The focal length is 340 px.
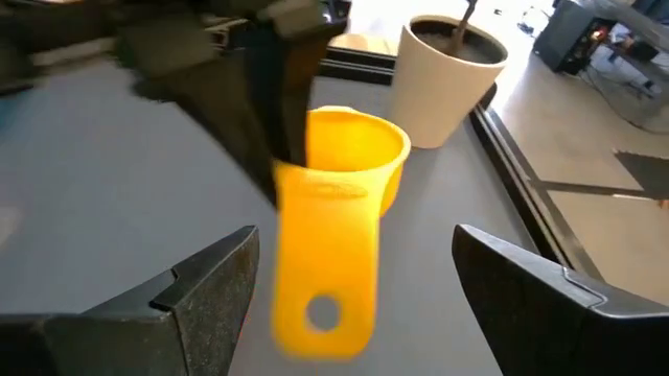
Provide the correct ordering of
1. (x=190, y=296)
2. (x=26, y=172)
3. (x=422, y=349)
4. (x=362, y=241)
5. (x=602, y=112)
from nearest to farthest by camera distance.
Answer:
(x=190, y=296) → (x=362, y=241) → (x=422, y=349) → (x=26, y=172) → (x=602, y=112)

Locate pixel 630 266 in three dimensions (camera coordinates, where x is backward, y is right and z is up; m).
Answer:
(-1.505, 1.331, -0.349)

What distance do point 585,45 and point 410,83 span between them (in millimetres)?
2956

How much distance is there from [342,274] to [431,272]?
0.250 meters

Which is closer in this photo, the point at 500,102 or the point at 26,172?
the point at 26,172

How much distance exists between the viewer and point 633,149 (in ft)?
7.185

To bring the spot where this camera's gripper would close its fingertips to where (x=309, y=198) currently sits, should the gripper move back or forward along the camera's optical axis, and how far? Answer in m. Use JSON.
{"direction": "forward", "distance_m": 0.025}

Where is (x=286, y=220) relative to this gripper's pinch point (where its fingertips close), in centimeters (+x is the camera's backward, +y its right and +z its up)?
(-2.1, -2.9, 0.6)

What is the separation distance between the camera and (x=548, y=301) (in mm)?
66

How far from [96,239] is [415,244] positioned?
1.006ft

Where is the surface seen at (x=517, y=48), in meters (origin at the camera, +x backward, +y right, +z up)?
(-2.932, 1.600, 1.231)

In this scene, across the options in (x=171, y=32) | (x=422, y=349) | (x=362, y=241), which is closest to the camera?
(x=171, y=32)

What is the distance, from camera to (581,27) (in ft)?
8.035

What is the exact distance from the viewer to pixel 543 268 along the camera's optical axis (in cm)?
7.4

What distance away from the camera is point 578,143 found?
2.095m

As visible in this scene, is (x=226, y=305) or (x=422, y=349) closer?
(x=226, y=305)

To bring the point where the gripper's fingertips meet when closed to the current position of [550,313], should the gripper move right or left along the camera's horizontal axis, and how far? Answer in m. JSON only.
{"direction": "right", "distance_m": 0.032}

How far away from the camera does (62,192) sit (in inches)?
12.77

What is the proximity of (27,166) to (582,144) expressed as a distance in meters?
2.572

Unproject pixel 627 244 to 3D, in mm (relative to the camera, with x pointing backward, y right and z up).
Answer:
(-1594, 1395, -265)

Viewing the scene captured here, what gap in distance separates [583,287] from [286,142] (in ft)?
0.362

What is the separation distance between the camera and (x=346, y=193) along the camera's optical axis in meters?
0.134

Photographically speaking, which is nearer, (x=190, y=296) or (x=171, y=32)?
(x=190, y=296)

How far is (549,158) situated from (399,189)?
190.8cm

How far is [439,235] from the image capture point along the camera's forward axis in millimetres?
378

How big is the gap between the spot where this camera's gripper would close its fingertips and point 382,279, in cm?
23.4

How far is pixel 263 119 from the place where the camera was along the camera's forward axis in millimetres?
139
